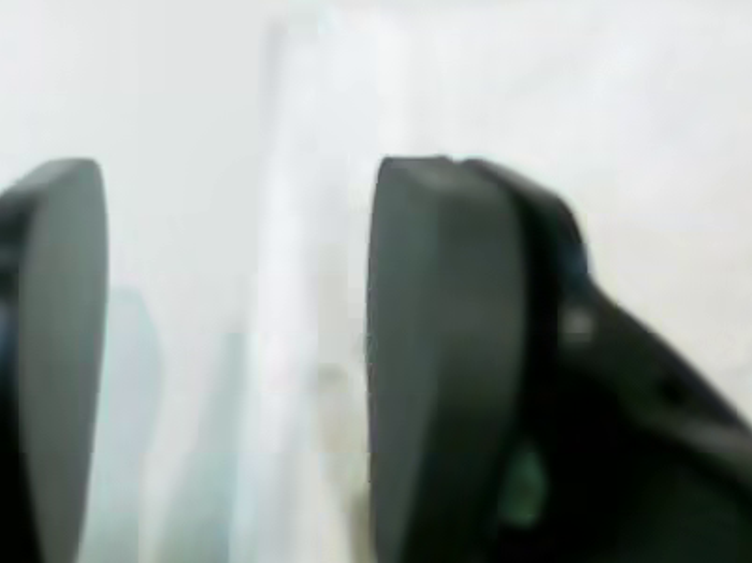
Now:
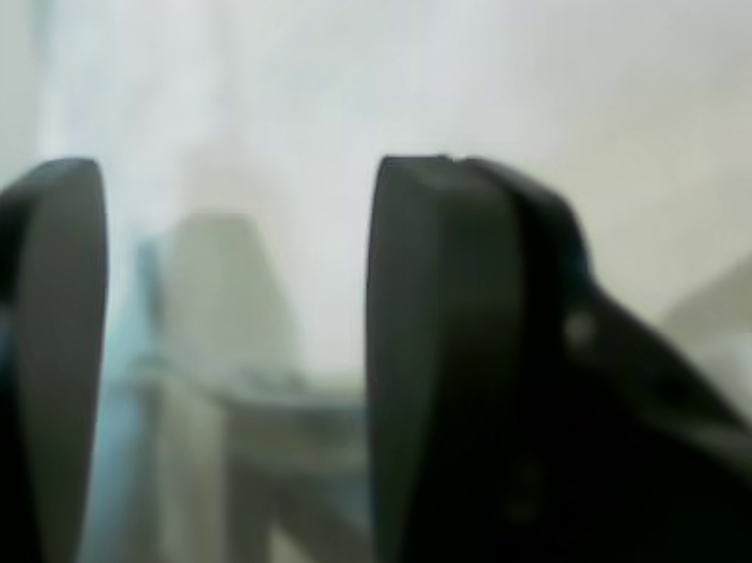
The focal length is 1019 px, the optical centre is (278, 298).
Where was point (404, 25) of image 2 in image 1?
[562, 91]
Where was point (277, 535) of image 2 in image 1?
hidden
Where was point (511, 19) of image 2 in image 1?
[649, 87]
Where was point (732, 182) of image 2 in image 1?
out of view
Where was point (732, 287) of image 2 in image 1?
out of view
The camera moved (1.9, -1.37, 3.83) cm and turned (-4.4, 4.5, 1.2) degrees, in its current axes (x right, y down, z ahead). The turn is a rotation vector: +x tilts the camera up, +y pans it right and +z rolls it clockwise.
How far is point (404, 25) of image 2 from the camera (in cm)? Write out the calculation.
In image 1: (562, 91)
Lens distortion: small
With the camera's turn undone = (562, 91) rotated by (4.4, -4.5, -1.2) degrees = (477, 8)
Shift in x = 477 − 404 = 73 px
Pixels from centre = 477 − 278 = 199 px
Depth = (focal length × move right − pixels from centre × move ahead) ÷ shift = (1019 × 1.9 − 199 × 3.83) ÷ 73 = (1936.1 − 762.17) ÷ 73 = 1173.93 ÷ 73 = 16.1 cm
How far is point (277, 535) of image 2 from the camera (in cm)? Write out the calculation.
In image 1: hidden, so can't triangulate
Depth ≈ 16.9 cm
